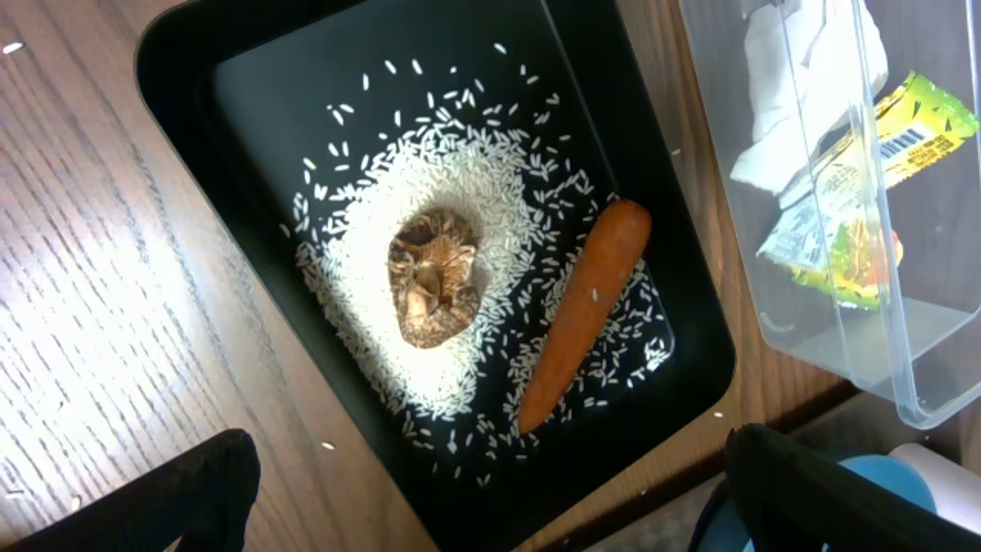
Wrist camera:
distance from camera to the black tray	185 mm
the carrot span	136 mm
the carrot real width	25 mm
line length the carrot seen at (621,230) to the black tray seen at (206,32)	197 mm
